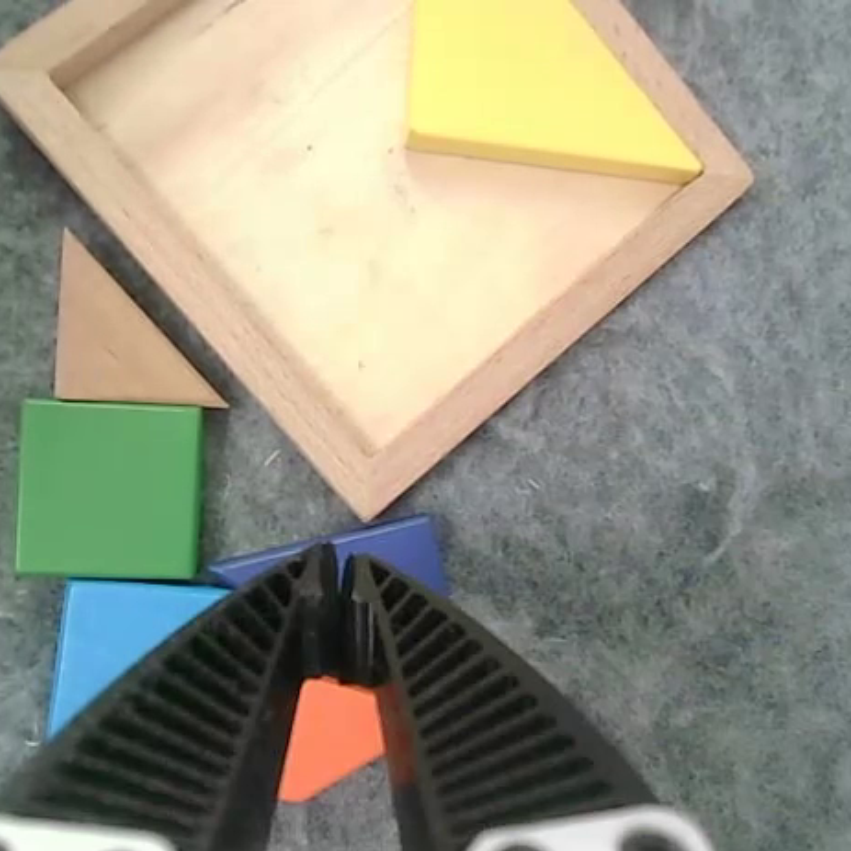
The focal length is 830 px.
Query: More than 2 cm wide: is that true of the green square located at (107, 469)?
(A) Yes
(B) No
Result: A
